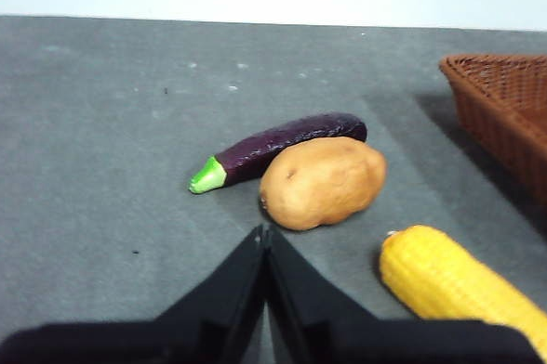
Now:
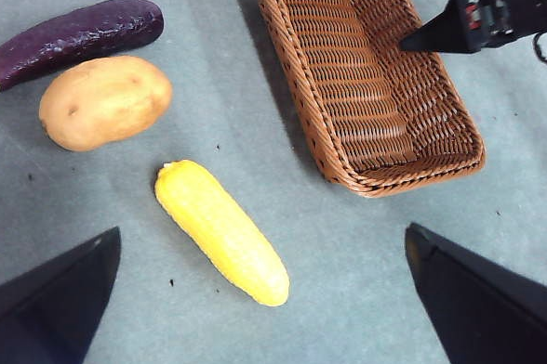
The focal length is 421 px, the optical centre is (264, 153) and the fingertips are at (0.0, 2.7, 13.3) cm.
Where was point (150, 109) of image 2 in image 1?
[365, 176]
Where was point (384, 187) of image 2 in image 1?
out of view
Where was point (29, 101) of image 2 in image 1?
[249, 195]
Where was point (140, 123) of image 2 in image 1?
[355, 193]
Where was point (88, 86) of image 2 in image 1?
[305, 152]
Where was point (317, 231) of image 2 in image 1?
out of view
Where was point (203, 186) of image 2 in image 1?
[444, 245]
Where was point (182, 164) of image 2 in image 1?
[413, 228]
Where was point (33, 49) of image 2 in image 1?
[257, 145]
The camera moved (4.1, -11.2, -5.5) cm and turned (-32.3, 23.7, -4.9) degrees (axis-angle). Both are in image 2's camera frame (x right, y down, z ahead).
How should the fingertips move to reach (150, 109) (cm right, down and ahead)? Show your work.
Same point in image 1: (365, 176)
Lens distortion: small
With the camera's turn undone = (365, 176) rotated by (32.3, -23.7, 4.9) degrees = (194, -82)
Disparity in y = -82 - 109 = -191 px
Pixels from centre = -82 - 153 = -235 px
Depth = (focal length × move down - pixels from centre × move ahead) / disparity = (421 × (-11.2) - (-235) × (-5.5)) / (-191) = (-4715.2 - 1292.5) / (-191) = -6007.7 / (-191) = 31.5 cm
Right of the camera = (x - centre x) × depth / focal length = (150 - 264) × 31.5 / 421 = -8.5 cm
Down from the camera = (y - centre y) × depth / focal length = (109 - 153) × 31.5 / 421 = -3.3 cm
From the fingertips = (right, down, depth) - fingertips = (-8.5, -3.3, 31.5) - (0.0, 2.7, 13.3) = (-8.5, -6.0, 18.2) cm
Between the fingers? no
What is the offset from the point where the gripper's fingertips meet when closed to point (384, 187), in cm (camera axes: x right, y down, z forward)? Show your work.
Same point in image 1: out of view, so can't triangulate
Depth by eye ≈ 35.6 cm
Right of the camera = (x - centre x) × depth / focal length = (384 - 264) × 35.6 / 421 = 10.1 cm
Down from the camera = (y - centre y) × depth / focal length = (187 - 153) × 35.6 / 421 = 2.9 cm
From the fingertips = (right, down, depth) - fingertips = (10.1, 2.9, 35.6) - (0.0, 2.7, 13.3) = (10.1, 0.2, 22.3) cm
Between the fingers? no
